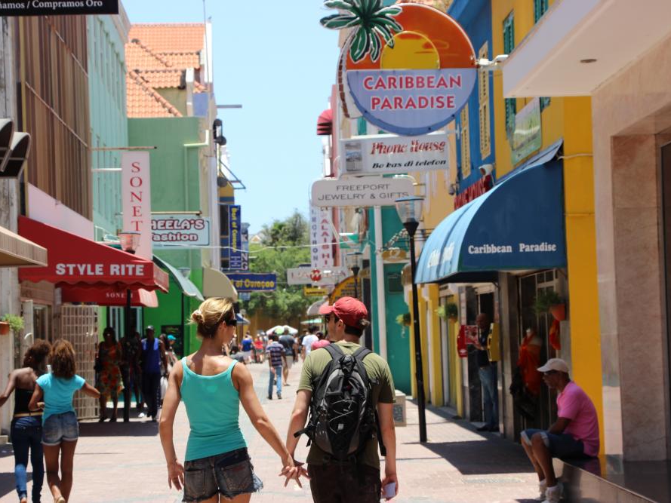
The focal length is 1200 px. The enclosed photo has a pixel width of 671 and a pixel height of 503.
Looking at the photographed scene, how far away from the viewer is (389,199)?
2256 cm

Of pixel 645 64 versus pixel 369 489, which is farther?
pixel 645 64

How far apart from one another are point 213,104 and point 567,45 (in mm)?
53773

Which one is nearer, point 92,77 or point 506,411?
point 506,411

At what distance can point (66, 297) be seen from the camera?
2493 cm

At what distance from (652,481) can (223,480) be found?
13.9 ft

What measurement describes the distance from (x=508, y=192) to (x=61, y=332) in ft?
42.9

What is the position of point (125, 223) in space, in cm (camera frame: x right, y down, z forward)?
(-487, -65, 2788)

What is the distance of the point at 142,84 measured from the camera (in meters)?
49.0

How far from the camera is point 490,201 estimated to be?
45.0 feet

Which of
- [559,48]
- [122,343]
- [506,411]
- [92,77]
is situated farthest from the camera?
[92,77]

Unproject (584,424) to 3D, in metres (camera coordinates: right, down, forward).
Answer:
(2.29, 1.59, 11.06)

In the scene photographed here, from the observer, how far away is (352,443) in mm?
6724

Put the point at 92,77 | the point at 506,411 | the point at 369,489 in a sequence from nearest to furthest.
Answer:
the point at 369,489
the point at 506,411
the point at 92,77

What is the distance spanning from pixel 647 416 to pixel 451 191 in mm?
11175

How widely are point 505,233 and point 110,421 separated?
39.5 feet

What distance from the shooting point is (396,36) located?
49.1 ft

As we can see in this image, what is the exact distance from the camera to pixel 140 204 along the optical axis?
91.4 ft

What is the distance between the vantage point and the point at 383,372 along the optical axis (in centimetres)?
699

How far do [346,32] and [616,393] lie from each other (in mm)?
40625

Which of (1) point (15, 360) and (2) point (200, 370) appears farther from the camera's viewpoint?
(1) point (15, 360)

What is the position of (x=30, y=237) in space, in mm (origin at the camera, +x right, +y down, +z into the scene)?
(-5003, -235, 19680)

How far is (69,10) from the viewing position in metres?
13.0
